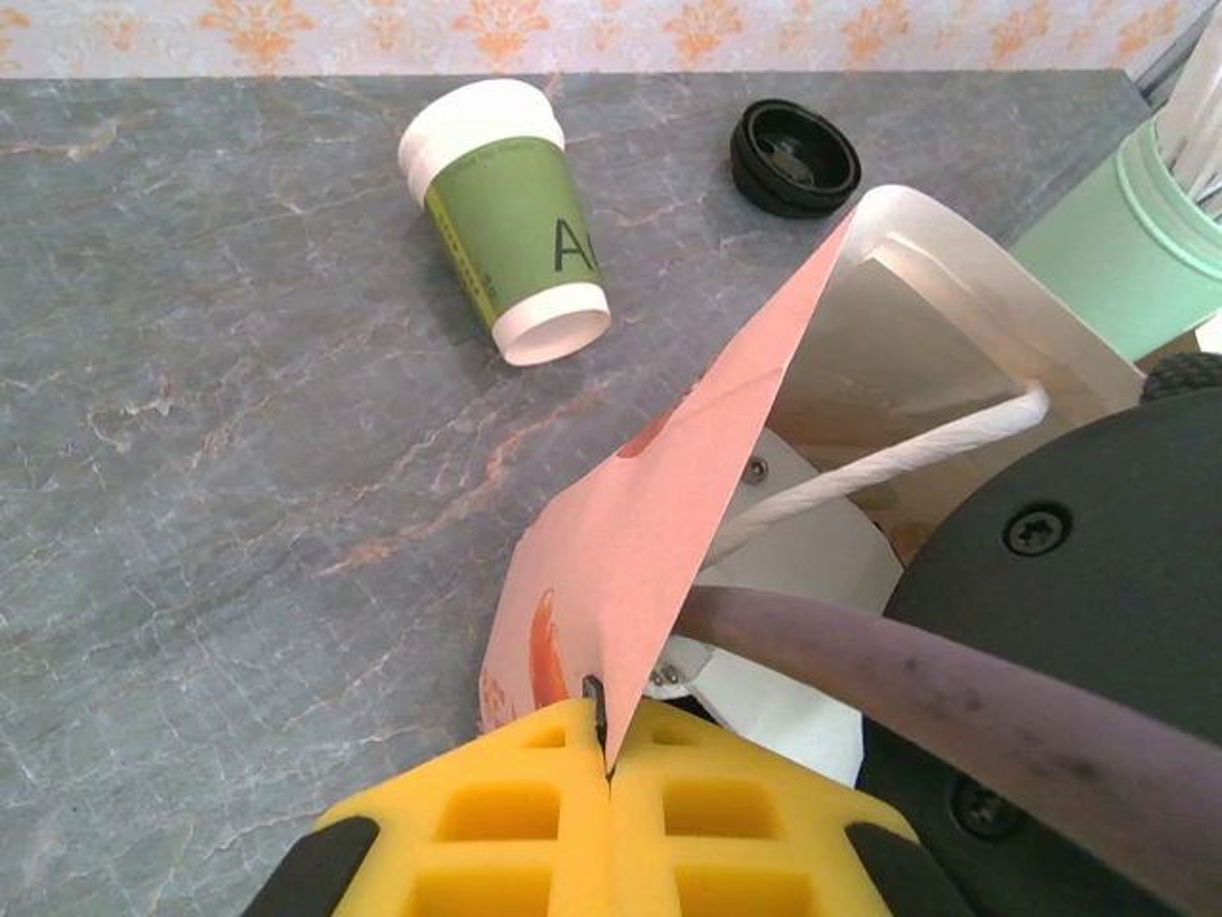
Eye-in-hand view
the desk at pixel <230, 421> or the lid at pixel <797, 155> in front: the desk
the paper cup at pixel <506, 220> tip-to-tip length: 0.14 m
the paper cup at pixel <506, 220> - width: 0.07 m
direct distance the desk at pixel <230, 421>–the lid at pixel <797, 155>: 0.40 m
